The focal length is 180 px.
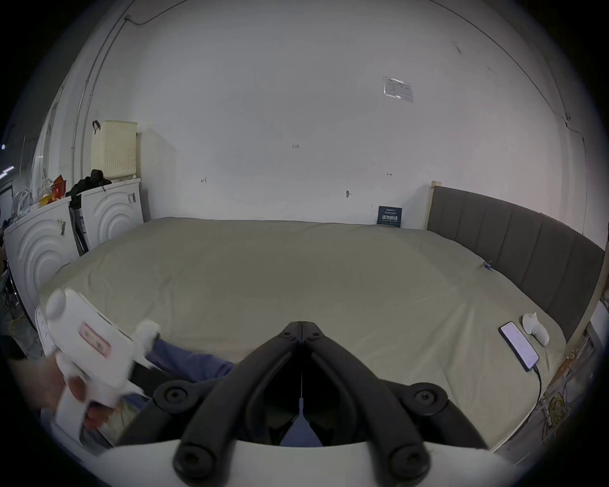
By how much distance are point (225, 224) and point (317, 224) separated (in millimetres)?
548

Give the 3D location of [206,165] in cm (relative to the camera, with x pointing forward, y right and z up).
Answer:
(103.9, -66.4, 53.7)

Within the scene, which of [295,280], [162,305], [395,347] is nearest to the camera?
[395,347]

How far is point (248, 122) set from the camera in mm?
940

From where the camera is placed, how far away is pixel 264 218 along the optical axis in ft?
3.796

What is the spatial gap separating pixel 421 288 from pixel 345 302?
0.776ft

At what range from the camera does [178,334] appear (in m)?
0.260

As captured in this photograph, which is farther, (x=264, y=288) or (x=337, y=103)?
(x=337, y=103)

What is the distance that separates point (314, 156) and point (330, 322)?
3.162 feet

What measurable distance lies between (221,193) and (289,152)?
1.734 feet

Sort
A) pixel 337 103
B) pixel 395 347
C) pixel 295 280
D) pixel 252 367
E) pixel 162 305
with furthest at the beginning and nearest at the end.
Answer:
pixel 337 103 > pixel 295 280 > pixel 162 305 > pixel 395 347 > pixel 252 367

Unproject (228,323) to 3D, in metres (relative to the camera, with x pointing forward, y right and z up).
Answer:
(0.311, -0.149, -0.156)

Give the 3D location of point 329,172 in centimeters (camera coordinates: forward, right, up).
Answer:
(104.3, 15.0, 43.8)

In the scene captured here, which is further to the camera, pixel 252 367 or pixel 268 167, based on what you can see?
pixel 268 167

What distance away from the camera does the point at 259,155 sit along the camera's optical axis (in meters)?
1.017

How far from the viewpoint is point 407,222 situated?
1127 millimetres

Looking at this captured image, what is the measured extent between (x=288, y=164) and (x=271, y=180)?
14.8 centimetres

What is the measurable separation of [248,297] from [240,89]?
125.9 centimetres

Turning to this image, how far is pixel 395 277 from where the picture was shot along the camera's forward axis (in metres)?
0.493

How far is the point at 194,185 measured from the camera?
42.80 inches

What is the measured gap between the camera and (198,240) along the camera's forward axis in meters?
0.724

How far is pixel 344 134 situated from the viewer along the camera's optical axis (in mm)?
954

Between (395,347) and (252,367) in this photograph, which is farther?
(395,347)
